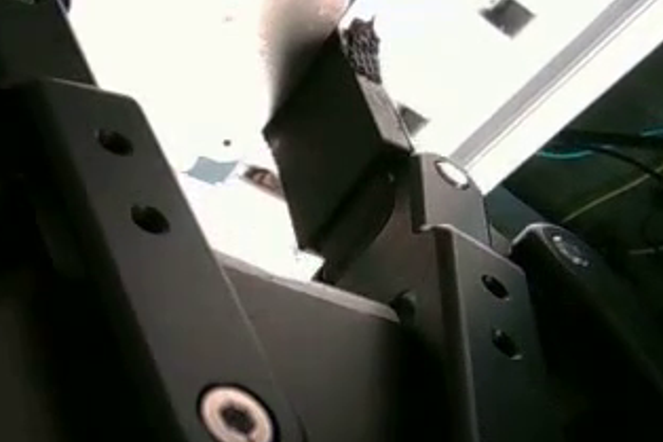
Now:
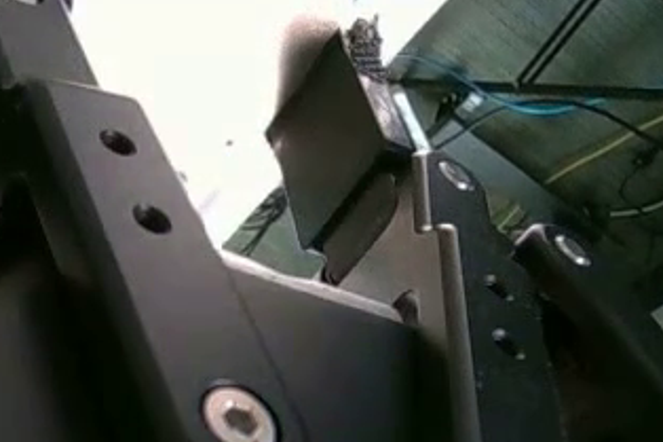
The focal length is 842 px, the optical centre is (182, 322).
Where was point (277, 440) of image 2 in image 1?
on the gripper
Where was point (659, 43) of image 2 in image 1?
out of view
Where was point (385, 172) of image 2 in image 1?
on the gripper
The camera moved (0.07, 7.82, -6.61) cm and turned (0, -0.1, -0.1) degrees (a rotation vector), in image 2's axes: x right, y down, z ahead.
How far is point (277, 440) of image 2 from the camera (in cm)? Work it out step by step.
Same point in image 1: it moves with the camera, so can't triangulate
Depth by eye ≈ 7.2 cm
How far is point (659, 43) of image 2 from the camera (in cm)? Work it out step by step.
Same point in image 1: out of view, so can't triangulate
Depth by eye ≈ 124.6 cm
